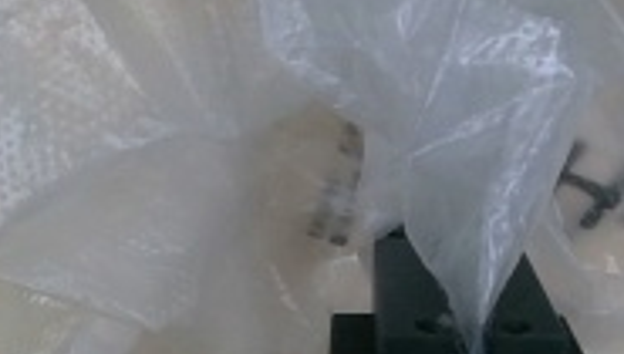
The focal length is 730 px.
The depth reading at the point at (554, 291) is 4.2 inches.
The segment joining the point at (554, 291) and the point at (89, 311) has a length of 2.8 inches.
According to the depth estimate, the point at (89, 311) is 4.4 inches from the camera.
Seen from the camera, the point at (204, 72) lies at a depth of 4.7 inches.
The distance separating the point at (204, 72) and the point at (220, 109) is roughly 0.3 inches.
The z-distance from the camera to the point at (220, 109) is 4.6 inches.
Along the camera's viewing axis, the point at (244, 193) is 4.6 inches out.
